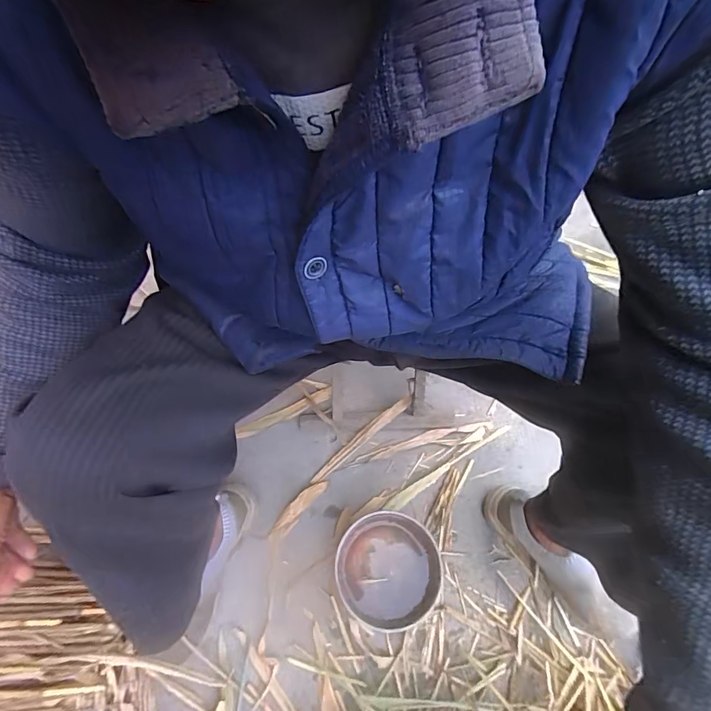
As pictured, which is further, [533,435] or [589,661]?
[533,435]

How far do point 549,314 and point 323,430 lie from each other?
511 mm

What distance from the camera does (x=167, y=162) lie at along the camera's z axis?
21.8cm

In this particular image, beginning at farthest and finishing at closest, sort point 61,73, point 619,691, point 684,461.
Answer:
point 619,691
point 684,461
point 61,73

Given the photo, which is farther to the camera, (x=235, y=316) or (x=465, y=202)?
(x=235, y=316)

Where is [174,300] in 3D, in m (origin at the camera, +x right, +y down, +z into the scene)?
(-0.167, -0.051, 0.393)

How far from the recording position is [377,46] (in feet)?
0.517

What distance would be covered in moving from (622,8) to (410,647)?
0.761m

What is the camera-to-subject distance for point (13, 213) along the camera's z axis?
31.7 centimetres

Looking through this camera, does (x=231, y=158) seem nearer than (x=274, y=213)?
Yes

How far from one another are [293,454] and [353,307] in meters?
0.586

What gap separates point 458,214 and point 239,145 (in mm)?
119

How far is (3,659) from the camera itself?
521mm

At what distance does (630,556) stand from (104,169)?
2.134 feet

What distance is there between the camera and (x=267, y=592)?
2.273 ft

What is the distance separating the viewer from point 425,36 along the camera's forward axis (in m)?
0.146

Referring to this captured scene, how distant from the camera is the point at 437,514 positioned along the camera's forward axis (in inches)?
29.31

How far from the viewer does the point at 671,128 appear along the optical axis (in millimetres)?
194

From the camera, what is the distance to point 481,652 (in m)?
0.659

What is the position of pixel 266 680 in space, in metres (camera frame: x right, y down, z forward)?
(-0.131, 0.482, 0.630)

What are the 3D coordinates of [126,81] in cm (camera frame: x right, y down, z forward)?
(-7.9, -9.4, 14.7)

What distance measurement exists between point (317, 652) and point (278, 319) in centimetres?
59.1

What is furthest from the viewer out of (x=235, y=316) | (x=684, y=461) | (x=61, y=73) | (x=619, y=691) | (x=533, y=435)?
(x=533, y=435)
